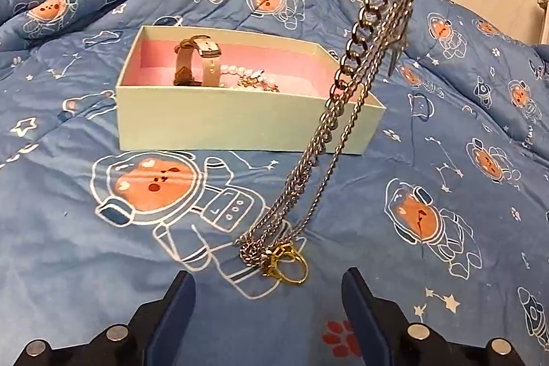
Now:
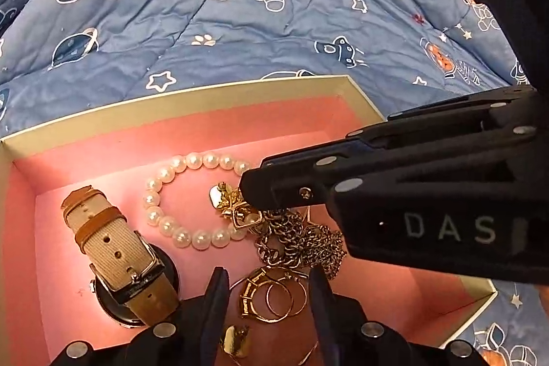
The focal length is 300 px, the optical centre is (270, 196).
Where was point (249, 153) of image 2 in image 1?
[261, 75]
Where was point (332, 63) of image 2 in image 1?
hidden
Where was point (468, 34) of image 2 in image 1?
[435, 62]
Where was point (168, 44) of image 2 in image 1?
hidden
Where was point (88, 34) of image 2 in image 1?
[176, 19]
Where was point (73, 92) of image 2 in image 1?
hidden
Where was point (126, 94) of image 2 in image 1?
hidden
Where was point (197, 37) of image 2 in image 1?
hidden
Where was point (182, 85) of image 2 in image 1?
hidden
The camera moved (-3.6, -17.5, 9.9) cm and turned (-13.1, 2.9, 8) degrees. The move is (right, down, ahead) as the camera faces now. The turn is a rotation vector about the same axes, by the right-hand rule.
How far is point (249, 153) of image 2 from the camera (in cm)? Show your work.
Same point in image 1: (261, 75)
Lens distortion: too large to triangulate
Estimated depth ~ 18.0 cm
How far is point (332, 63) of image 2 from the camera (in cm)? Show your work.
Same point in image 1: hidden, so can't triangulate
Estimated depth ~ 25.9 cm
